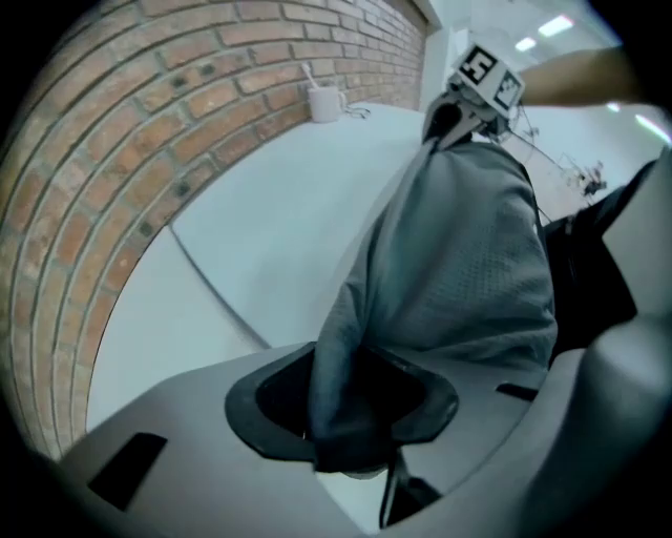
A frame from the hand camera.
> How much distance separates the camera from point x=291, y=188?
Its depth is about 0.225 m.
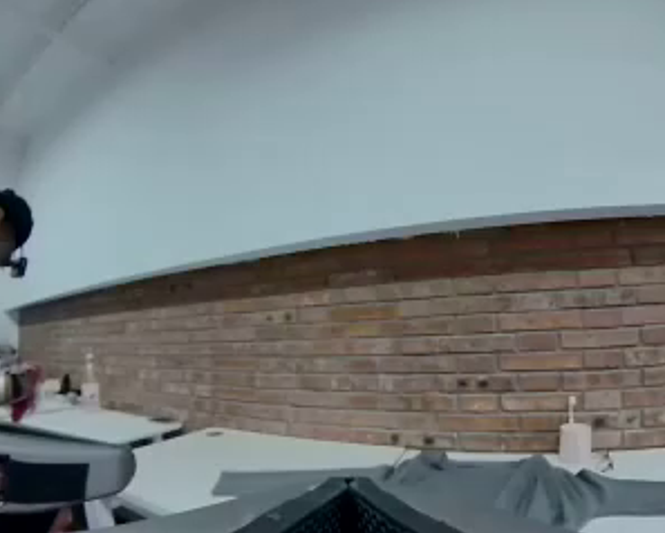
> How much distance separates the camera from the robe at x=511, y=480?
Its depth is about 0.606 m.
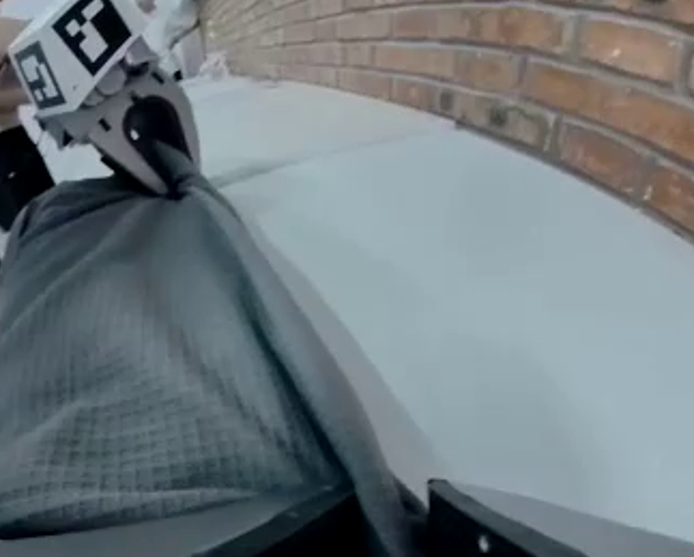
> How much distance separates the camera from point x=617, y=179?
Its depth is about 0.281 m.
